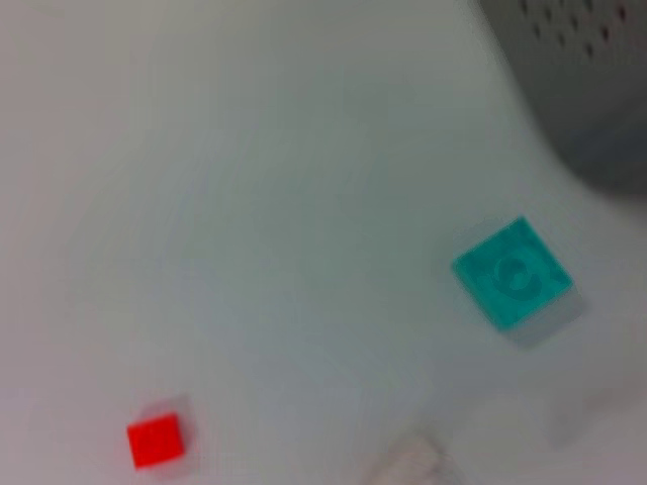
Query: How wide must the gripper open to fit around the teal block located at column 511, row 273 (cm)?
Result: Approximately 3.3 centimetres
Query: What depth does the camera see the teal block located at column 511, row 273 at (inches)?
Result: Approximately 9.0 inches
